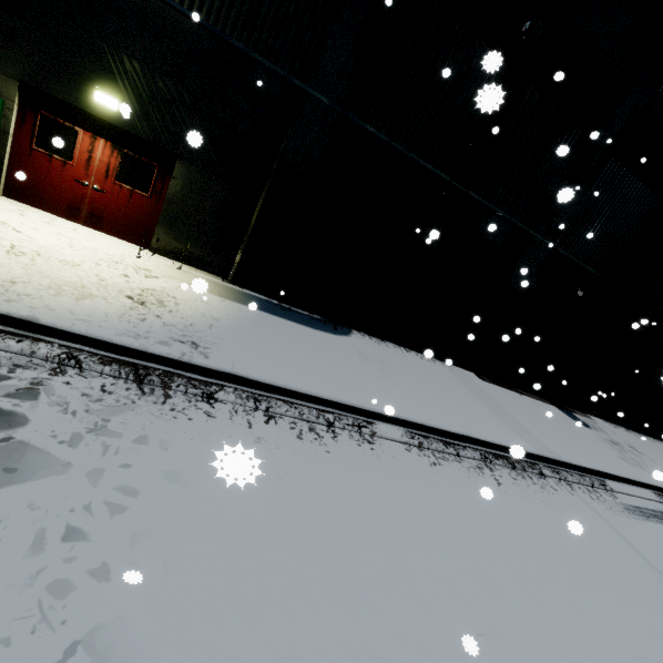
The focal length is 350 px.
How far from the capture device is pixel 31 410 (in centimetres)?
351

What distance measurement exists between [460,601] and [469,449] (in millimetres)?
3759

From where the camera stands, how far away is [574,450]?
9.99 m

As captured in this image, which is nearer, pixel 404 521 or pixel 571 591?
pixel 404 521

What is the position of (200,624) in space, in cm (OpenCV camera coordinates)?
(-97, 214, 261)

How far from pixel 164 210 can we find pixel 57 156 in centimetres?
227

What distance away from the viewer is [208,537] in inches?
127

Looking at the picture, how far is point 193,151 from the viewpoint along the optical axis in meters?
7.96

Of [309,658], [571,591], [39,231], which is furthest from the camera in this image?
[39,231]

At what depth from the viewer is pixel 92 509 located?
9.69 ft

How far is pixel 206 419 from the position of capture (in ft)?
15.0

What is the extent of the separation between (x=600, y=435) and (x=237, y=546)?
14.7m

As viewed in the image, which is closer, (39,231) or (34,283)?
(34,283)

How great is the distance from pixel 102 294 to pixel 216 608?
490cm

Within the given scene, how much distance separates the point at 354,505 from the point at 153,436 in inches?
99.3

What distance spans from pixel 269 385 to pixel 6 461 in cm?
322

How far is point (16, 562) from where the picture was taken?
2420 mm

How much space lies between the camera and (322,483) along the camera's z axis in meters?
4.50

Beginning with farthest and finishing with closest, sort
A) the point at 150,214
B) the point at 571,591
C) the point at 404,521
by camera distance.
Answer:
the point at 150,214
the point at 571,591
the point at 404,521

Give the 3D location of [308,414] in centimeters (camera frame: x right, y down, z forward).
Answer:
(-37, 132, 569)

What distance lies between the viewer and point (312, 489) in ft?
14.2

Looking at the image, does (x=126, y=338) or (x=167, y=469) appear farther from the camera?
(x=126, y=338)

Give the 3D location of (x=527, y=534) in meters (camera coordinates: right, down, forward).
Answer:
(3.04, 3.17, 5.65)
